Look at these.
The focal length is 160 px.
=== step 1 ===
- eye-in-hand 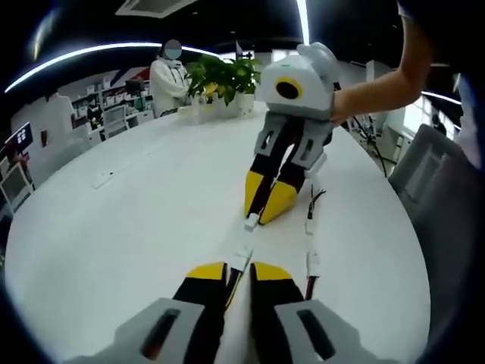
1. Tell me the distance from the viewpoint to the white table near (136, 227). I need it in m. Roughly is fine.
0.16 metres
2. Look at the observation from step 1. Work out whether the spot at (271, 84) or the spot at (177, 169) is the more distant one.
the spot at (177, 169)
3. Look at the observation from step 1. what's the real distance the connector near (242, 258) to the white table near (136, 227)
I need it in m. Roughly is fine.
0.13 metres
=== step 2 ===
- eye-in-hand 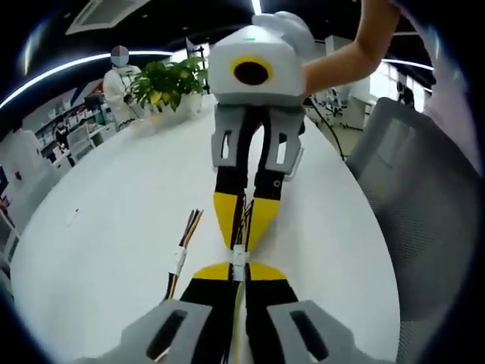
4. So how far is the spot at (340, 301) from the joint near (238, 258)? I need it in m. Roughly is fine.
0.11 metres
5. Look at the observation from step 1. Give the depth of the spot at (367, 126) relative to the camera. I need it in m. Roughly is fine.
2.69 metres
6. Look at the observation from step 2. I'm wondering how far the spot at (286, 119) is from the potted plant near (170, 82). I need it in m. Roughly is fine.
0.60 metres
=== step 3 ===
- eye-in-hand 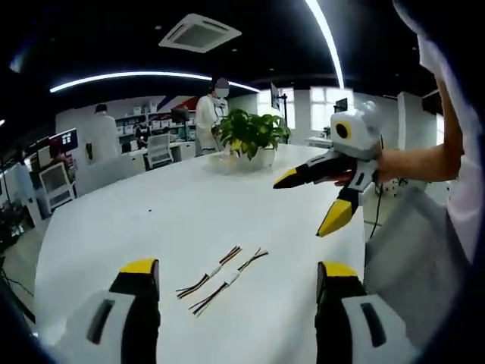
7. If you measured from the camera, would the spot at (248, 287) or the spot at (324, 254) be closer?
the spot at (248, 287)
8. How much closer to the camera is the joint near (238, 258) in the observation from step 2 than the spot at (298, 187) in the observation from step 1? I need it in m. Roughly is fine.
0.03 metres
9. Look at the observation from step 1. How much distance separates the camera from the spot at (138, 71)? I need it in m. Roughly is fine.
3.95 metres
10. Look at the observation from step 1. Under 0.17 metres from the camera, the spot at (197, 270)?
yes
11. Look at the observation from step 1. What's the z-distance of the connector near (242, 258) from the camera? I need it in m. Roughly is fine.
0.13 metres
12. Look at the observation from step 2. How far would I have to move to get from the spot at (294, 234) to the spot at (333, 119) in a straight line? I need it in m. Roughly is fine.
3.83 metres
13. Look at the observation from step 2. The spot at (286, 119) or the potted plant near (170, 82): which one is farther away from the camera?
the potted plant near (170, 82)
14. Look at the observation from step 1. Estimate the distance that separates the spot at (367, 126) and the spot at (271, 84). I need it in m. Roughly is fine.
4.14 metres
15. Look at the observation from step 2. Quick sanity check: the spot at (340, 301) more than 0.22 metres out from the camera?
no
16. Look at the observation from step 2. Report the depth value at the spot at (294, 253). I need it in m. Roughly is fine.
0.15 metres
